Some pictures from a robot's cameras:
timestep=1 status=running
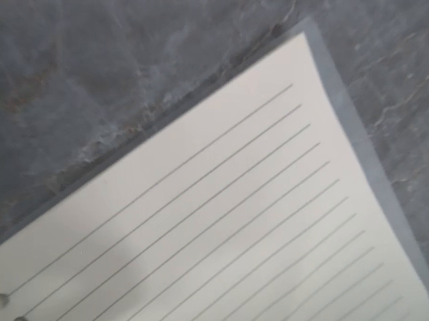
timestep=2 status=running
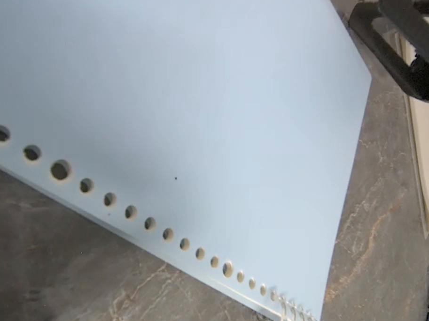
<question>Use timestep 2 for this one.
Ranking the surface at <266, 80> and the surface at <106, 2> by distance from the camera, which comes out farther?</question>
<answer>The surface at <266, 80>.</answer>
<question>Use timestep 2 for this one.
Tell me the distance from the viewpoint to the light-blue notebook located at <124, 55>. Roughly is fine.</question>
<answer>Approximately 11 cm.</answer>
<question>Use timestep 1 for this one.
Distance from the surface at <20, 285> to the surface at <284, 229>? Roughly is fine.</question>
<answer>Approximately 10 cm.</answer>
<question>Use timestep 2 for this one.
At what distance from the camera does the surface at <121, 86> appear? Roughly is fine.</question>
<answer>Approximately 11 cm.</answer>
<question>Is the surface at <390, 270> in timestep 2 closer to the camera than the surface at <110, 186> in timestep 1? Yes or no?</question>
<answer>No.</answer>
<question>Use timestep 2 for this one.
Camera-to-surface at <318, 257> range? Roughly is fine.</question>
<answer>Approximately 21 cm.</answer>
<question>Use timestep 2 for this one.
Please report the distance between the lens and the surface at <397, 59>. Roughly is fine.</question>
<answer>Approximately 25 cm.</answer>
